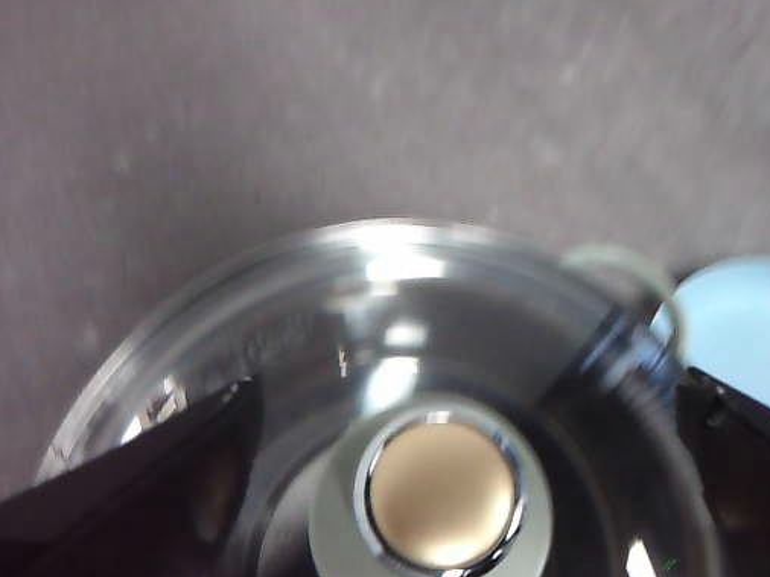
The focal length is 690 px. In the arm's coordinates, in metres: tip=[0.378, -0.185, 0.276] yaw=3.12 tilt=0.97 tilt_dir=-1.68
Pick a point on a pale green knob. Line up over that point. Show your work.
Pale green knob: at (439, 504)
Spot straight below the gripper: (445, 522)
Error right in the image ~ -0.001 m
Error up in the image ~ 0.005 m
Image right, in the arm's axes = (cos(yaw), sin(yaw)) = (cos(3.12), sin(3.12)) = (-1.000, 0.022)
Image up, in the arm's axes = (-sin(yaw), cos(yaw)) = (-0.022, -1.000)
Move = error right * image right + error up * image up = -0.001 * (-1.000, 0.022) + 0.005 * (-0.022, -1.000) = (0.001, -0.005) m
Target = tip + move = (0.378, -0.185) + (0.001, -0.005) = (0.379, -0.190) m
Length of the move = sqrt(0.001**2 + (-0.005)**2) = 0.005 m
Lined up already (within 0.02 m)? 0.005 < 0.02, so yes
